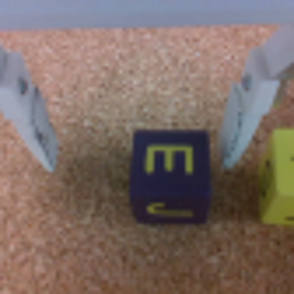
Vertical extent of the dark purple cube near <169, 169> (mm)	35
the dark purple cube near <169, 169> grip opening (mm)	33
